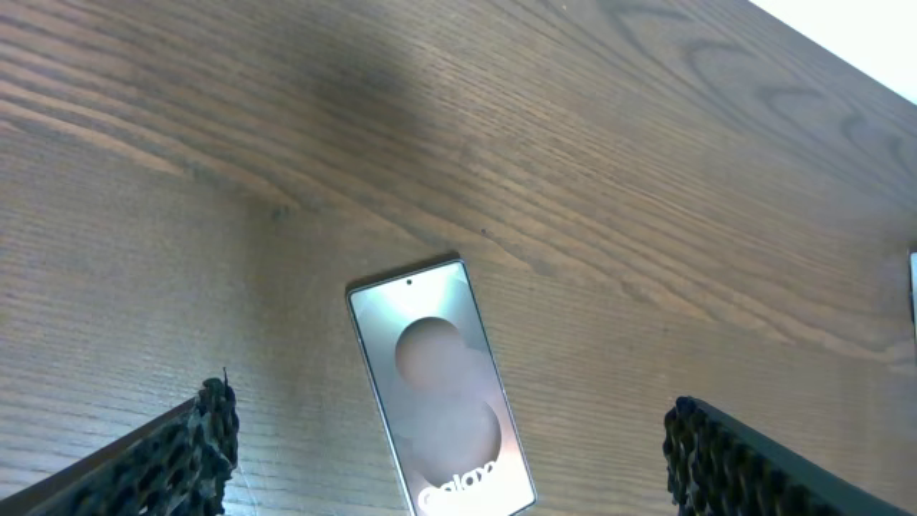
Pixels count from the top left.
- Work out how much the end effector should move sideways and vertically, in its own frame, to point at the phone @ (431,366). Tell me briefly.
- It's 1.8 cm to the left and 11.2 cm down.
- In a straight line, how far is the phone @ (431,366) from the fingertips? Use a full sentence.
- From the end effector fingertips to the phone @ (431,366) it is 19.3 cm.
